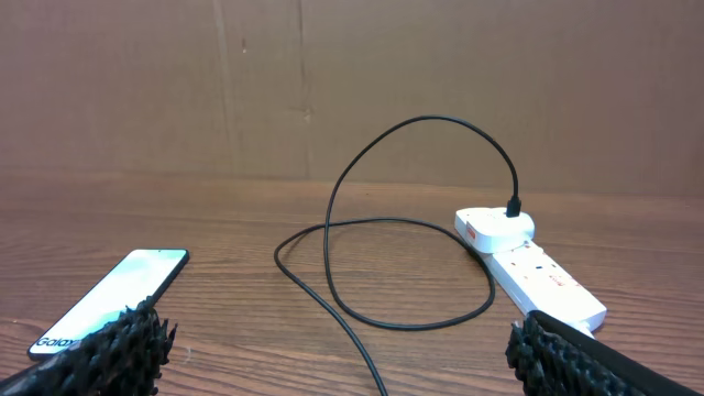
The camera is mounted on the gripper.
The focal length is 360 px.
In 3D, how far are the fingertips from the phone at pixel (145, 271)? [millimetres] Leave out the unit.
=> 388
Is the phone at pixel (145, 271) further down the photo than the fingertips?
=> no
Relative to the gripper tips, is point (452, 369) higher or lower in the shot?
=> lower
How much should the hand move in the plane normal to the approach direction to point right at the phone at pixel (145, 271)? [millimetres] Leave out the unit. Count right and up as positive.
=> (-232, -173)
